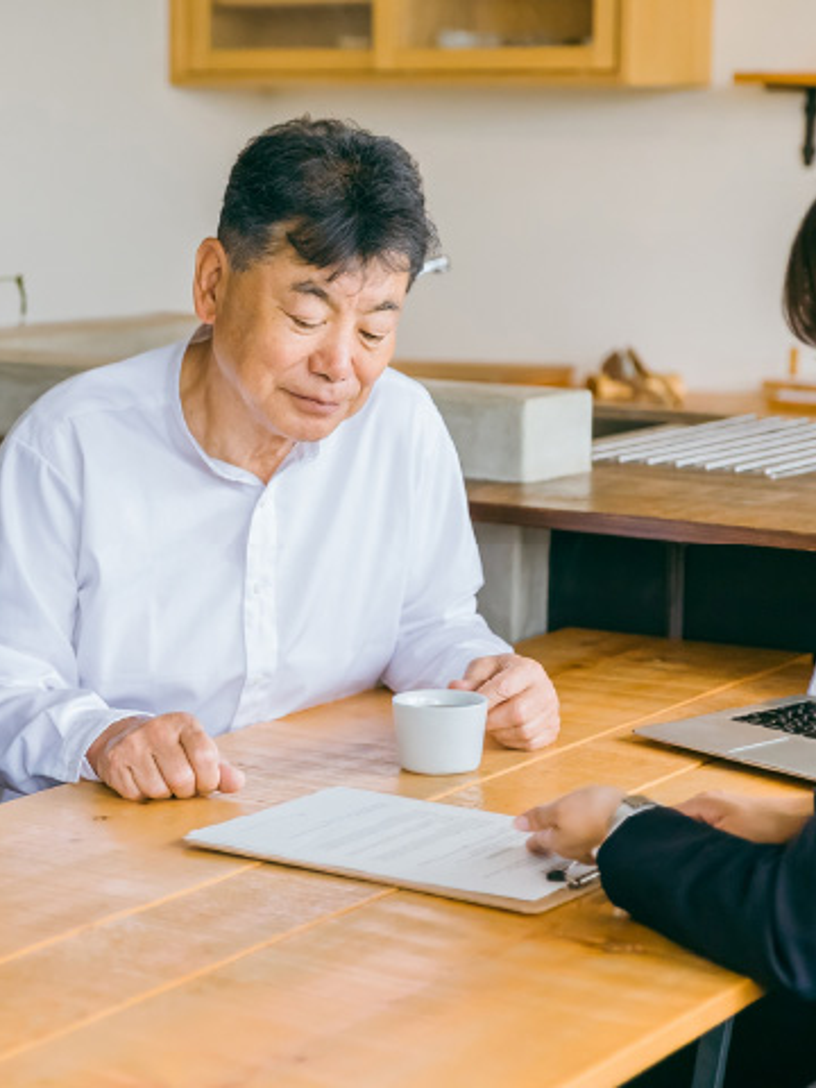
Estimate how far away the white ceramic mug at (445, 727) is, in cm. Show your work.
Endpoints: (394, 732), (485, 732)
Actual size ≈ 8.6 cm
Size in pixels = 485 − 394 = 91 px
Focal length ≈ 3020 px
Depth = focal length × actual size / size in pixels = 3020 × 8.6 / 91 = 285.4 cm
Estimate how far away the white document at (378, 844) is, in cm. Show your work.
Endpoints: (204, 827), (570, 898)
Actual size ≈ 32.3 cm
Size in pixels = √((570 − 204)² + (898 − 827)²) = 373 px
Depth = focal length × actual size / size in pixels = 3020 × 32.3 / 373 = 261.5 cm
